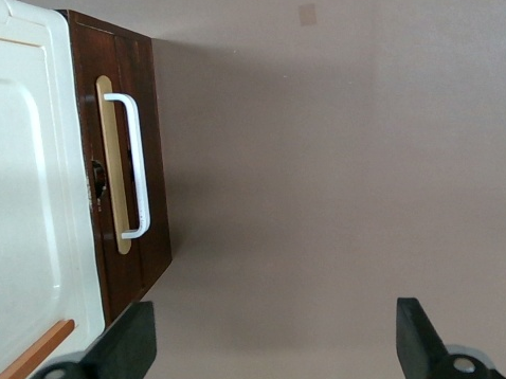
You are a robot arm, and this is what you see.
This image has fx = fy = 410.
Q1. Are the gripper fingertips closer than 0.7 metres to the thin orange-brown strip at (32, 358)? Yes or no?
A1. Yes.

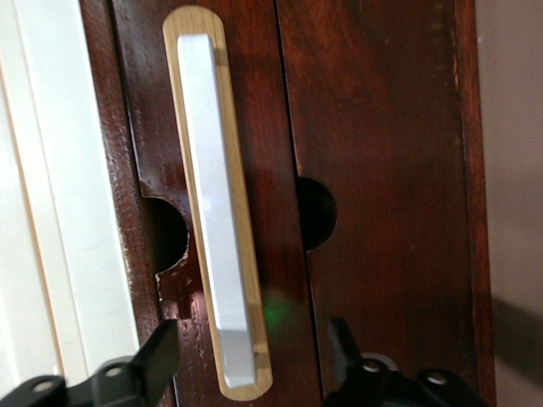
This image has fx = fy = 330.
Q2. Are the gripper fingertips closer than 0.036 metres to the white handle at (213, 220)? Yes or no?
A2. No.

